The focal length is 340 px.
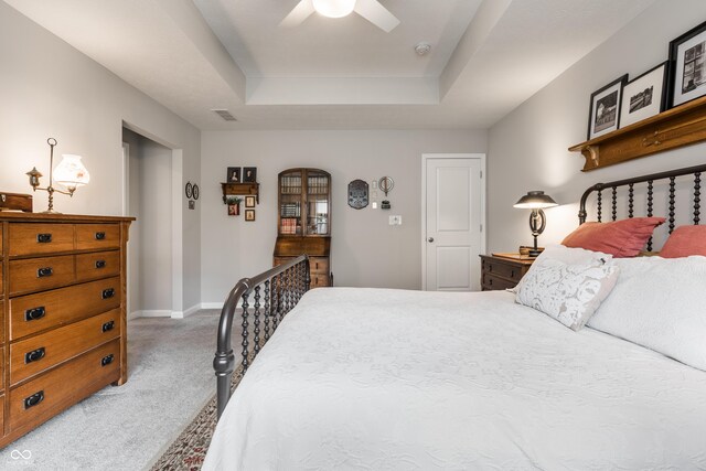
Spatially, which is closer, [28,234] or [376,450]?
[376,450]

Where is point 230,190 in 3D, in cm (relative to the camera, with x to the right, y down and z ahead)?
(-166, -61, 454)

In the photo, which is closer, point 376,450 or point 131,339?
point 376,450

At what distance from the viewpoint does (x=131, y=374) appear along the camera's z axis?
2.54 meters

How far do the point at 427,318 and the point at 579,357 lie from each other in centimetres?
60

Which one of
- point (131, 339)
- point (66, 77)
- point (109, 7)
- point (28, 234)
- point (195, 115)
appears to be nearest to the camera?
point (28, 234)

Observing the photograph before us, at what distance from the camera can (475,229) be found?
4.62m

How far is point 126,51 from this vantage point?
254 cm

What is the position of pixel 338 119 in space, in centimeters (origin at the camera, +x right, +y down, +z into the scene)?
(-19, -144, 417)

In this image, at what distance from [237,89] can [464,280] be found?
364 cm

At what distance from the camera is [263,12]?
2.58 meters

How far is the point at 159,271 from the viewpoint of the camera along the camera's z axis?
4199mm

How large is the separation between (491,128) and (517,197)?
1.25m

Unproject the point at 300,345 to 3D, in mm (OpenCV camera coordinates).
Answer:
(-182, 384, 1168)

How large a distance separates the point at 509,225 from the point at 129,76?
416 cm

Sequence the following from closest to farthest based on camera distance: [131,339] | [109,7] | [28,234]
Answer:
[28,234], [109,7], [131,339]

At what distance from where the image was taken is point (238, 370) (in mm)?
2518

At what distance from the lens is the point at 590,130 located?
2553 mm

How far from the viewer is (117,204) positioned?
9.88 feet

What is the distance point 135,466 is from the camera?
1.58 m

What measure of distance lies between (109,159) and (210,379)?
6.78 feet

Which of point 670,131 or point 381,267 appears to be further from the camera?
point 381,267

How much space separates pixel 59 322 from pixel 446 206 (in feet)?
13.5
